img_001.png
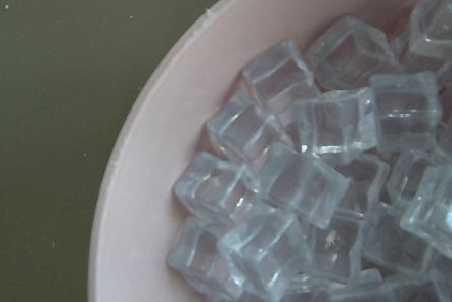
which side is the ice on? Right.
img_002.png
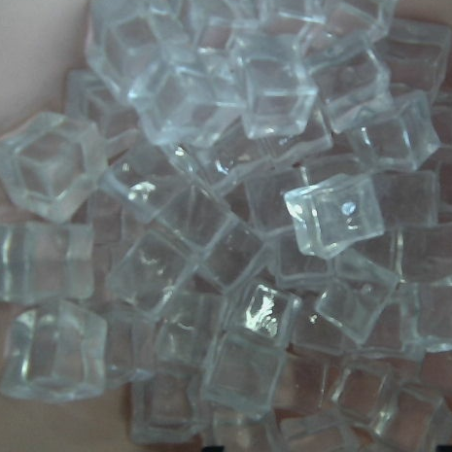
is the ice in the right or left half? Left.
